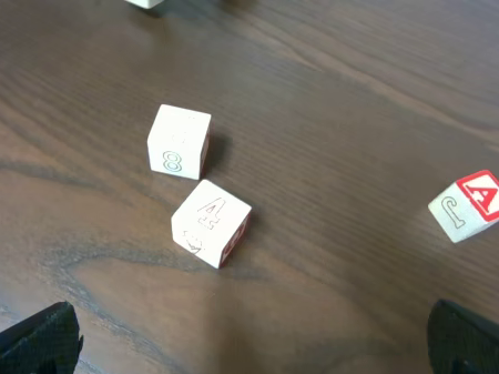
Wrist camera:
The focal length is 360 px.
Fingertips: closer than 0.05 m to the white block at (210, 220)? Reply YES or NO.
NO

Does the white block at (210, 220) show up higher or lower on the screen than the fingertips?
higher

